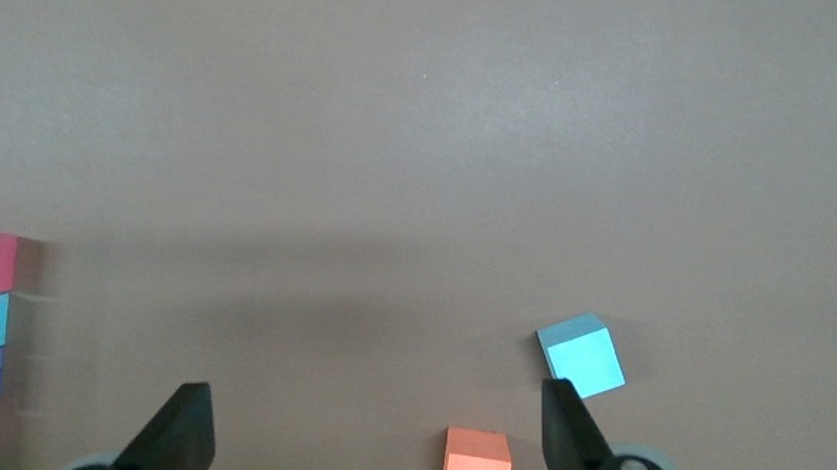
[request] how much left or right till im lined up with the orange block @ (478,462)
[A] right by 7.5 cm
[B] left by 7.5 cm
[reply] A
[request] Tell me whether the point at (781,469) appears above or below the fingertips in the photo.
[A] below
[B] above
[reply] A
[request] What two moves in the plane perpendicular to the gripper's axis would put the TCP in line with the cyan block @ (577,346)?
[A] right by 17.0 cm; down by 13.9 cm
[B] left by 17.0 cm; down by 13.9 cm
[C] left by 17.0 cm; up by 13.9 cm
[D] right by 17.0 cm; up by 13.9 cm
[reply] A
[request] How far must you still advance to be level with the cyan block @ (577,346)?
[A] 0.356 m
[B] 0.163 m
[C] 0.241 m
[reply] A
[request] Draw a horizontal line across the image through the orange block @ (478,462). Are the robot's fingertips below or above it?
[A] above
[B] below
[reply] A
